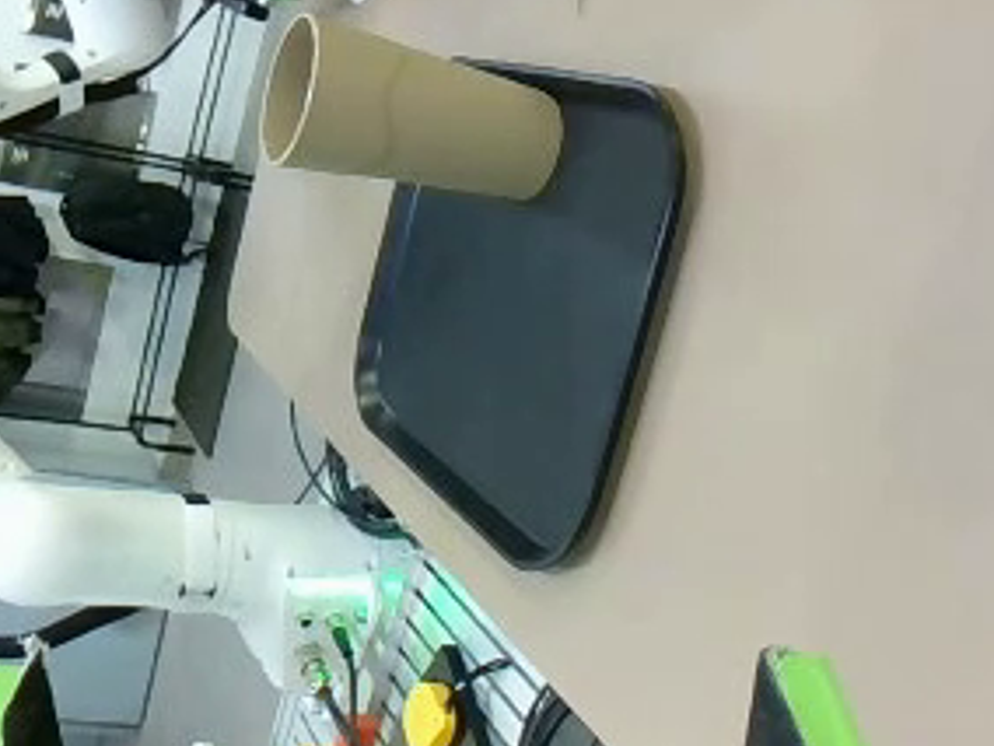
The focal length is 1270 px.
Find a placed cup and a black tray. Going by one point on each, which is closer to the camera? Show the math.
Placed cup: at (372, 106), depth ≈ 66.0 cm
Black tray: at (512, 309), depth ≈ 74.5 cm
Compare the depths: 66.0 < 74.5
Closer: placed cup
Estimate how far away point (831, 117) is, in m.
0.511
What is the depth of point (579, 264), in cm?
68.0
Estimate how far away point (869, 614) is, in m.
0.452
